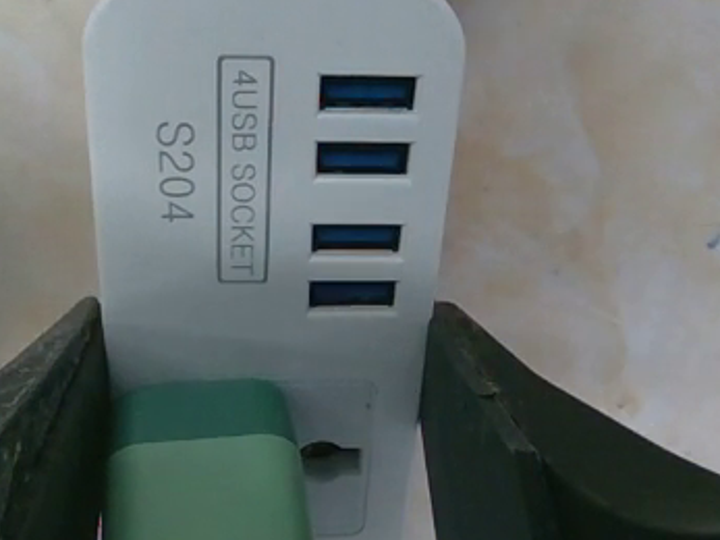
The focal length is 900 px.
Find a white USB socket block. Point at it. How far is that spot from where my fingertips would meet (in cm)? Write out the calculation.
Where the fingertips would meet: at (277, 323), depth ≈ 14.9 cm
White USB socket block: at (272, 32), depth ≈ 11.1 cm
Ahead = object depth − fingertip depth = 11.1 − 14.9 = -3.8 cm
Right of the fingertips ≈ 0.0 cm
Down from the fingertips ≈ -4.1 cm
Straight-line distance = √(ahead² + right² + down²) = √((-3.8)² + 0.0² + (-4.1)²) = 5.6 cm
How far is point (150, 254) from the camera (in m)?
0.123
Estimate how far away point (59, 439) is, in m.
0.105
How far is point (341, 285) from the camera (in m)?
0.129
